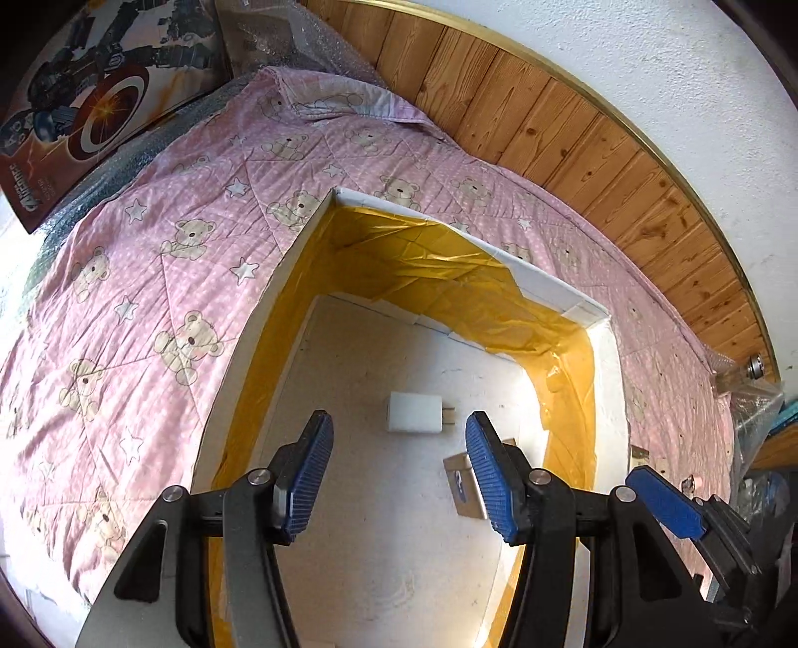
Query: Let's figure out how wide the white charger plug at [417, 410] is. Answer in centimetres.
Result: I'd put it at 3.1 cm.
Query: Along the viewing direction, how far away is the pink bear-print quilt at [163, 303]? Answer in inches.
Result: I'd estimate 8.6 in.
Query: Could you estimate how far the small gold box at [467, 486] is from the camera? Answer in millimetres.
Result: Roughly 199 mm from the viewpoint.
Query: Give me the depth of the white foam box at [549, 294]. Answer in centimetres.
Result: Roughly 20.2 cm from the viewpoint.
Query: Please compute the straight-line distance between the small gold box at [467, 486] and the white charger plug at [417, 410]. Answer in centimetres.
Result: About 6.9 cm, straight-line.
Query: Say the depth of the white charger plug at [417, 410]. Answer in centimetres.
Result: About 22.8 cm from the camera.
